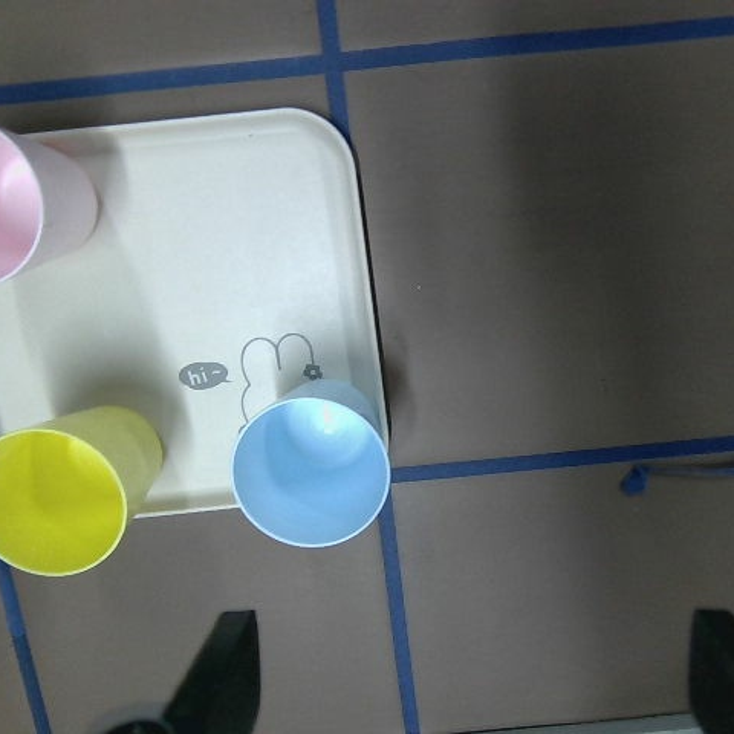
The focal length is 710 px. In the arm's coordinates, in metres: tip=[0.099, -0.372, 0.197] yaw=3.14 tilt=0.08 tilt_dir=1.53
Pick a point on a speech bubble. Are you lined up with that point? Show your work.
Speech bubble: pixel (202, 375)
Spot straight below the gripper: (453, 403)
Gap right in the picture ~ -0.128 m
Gap up in the picture ~ 0.019 m
Picture right, in the arm's axes = (cos(yaw), sin(yaw)) = (cos(3.14), sin(3.14)) = (-1.000, 0.002)
Picture up, in the arm's axes = (-sin(yaw), cos(yaw)) = (-0.002, -1.000)
Move = gap right * picture right + gap up * picture up = -0.128 * (-1.000, 0.002) + 0.019 * (-0.002, -1.000) = (0.128, -0.019) m
New position = tip + move = (0.099, -0.372) + (0.128, -0.019) = (0.227, -0.391) m
Distance to move = sqrt(0.128**2 + (-0.019)**2) = 0.129 m
Lined up (within 0.02 m)? 0.129 >= 0.02, so no
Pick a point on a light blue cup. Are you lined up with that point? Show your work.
Light blue cup: pixel (311, 473)
Spot straight below the gripper: (453, 403)
Gap right in the picture ~ -0.074 m
Gap up in the picture ~ -0.032 m
Picture right, in the arm's axes = (cos(yaw), sin(yaw)) = (cos(3.14), sin(3.14)) = (-1.000, 0.002)
Picture up, in the arm's axes = (-sin(yaw), cos(yaw)) = (-0.002, -1.000)
Move = gap right * picture right + gap up * picture up = -0.074 * (-1.000, 0.002) + (-0.032) * (-0.002, -1.000) = (0.074, 0.032) m
New position = tip + move = (0.099, -0.372) + (0.074, 0.032) = (0.173, -0.340) m
Distance to move = sqrt(0.074**2 + 0.032**2) = 0.081 m
Lined up (within 0.02 m)? 0.081 >= 0.02, so no
